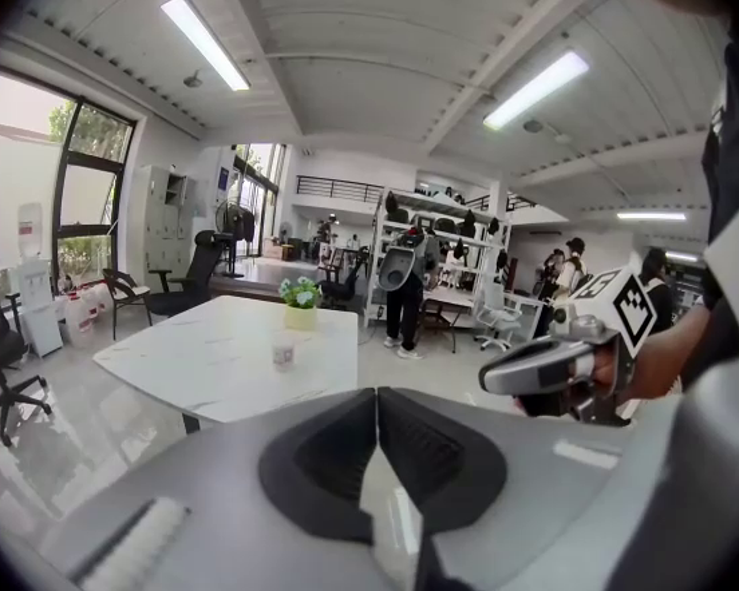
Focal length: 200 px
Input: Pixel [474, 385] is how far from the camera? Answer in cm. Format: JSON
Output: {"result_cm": 170.0}
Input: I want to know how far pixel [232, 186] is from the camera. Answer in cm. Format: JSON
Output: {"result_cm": 406.8}
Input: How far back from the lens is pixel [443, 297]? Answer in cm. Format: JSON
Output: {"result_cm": 224.5}
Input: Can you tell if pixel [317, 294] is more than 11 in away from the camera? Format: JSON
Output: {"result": true}
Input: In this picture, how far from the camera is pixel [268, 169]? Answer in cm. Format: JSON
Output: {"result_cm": 565.2}
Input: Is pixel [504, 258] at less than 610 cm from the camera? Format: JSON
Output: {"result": true}
